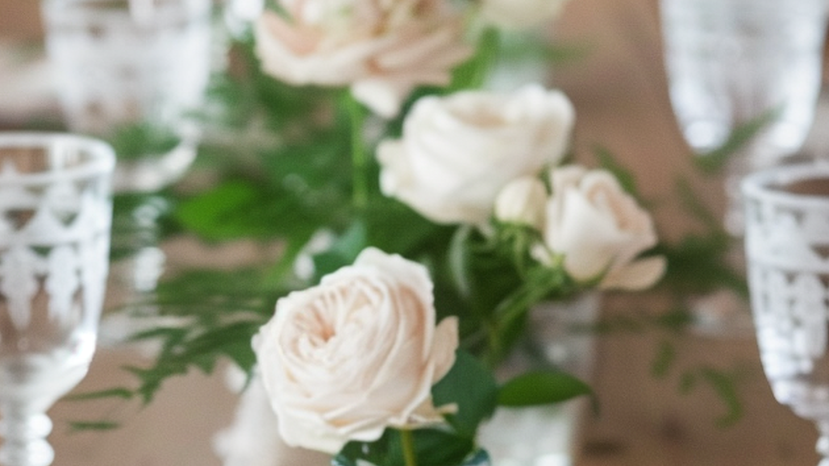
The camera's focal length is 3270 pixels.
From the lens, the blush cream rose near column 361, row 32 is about 48 inches away.
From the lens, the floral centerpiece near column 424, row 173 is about 45 inches away.
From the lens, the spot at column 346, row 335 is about 40 inches away.
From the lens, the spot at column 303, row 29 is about 49 inches away.
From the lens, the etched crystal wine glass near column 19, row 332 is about 47 inches away.
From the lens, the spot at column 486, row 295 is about 47 inches away.
